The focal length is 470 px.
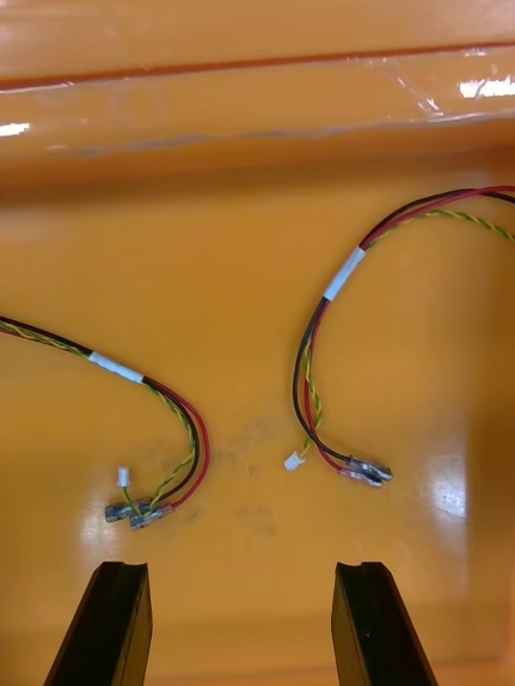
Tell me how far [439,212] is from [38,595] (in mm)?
266

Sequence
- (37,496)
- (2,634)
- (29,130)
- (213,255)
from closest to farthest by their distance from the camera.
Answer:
(29,130) → (213,255) → (37,496) → (2,634)

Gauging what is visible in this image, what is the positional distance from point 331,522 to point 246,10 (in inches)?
8.27

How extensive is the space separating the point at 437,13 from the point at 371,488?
18.7 centimetres

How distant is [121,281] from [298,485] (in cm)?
12.4

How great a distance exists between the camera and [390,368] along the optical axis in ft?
0.683

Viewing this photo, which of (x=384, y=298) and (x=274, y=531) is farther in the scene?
(x=274, y=531)

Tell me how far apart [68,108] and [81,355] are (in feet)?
0.356

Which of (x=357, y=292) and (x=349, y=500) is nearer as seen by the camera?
(x=357, y=292)

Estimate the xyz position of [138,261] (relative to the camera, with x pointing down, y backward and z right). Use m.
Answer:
(-0.033, -0.189, -0.048)

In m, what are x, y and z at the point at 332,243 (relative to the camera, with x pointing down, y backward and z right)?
(-0.040, -0.190, 0.030)

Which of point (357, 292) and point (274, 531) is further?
point (274, 531)

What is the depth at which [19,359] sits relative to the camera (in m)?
0.199

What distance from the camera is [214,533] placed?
0.231 m

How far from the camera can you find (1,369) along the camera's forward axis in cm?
20.0

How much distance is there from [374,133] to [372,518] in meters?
0.179

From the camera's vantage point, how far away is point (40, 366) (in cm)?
20.0

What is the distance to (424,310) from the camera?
20.1 cm

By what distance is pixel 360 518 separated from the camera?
23.2 cm

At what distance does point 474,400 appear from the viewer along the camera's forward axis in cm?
21.5

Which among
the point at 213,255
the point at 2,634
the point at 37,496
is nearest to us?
the point at 213,255

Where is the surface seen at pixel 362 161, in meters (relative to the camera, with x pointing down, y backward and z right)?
(-0.069, -0.182, 0.040)

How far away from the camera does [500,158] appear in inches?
7.23
